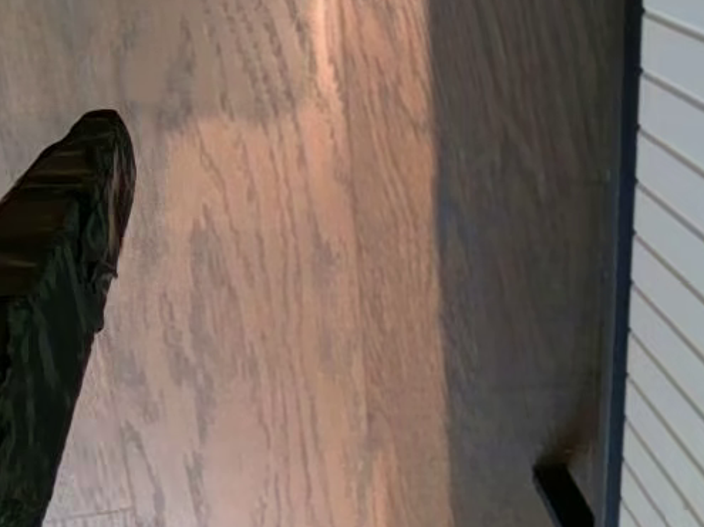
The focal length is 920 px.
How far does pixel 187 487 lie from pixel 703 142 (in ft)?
1.117

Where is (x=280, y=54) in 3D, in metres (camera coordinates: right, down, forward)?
(-0.032, -0.095, 0.410)

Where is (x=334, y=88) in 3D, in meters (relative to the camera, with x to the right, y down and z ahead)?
(-0.008, -0.082, 0.421)

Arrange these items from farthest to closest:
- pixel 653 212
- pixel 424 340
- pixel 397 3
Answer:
pixel 424 340 > pixel 397 3 > pixel 653 212

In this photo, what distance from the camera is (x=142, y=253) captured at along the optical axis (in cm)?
44.0

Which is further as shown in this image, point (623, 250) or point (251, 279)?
point (251, 279)

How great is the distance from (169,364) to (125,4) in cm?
17.9

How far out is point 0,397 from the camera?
8.9cm

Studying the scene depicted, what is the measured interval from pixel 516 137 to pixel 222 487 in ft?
0.803

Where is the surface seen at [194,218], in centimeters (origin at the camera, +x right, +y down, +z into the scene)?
(-7.5, -2.2, 43.7)

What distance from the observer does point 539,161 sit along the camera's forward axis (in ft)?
1.482

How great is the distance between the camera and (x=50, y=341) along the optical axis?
10.3 centimetres

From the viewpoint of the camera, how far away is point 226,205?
1.432 ft

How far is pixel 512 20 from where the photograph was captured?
0.419m

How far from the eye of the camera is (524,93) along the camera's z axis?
43.5 cm

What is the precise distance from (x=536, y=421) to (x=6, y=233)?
44.8 cm

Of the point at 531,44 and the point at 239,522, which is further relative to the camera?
the point at 239,522

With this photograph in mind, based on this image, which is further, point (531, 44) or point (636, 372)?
point (531, 44)

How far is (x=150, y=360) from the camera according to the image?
0.465m

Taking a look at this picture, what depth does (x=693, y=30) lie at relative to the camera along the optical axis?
26.4cm

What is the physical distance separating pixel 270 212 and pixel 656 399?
0.200 metres

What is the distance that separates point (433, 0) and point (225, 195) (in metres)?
0.133

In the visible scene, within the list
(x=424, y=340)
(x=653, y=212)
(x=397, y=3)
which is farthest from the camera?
(x=424, y=340)
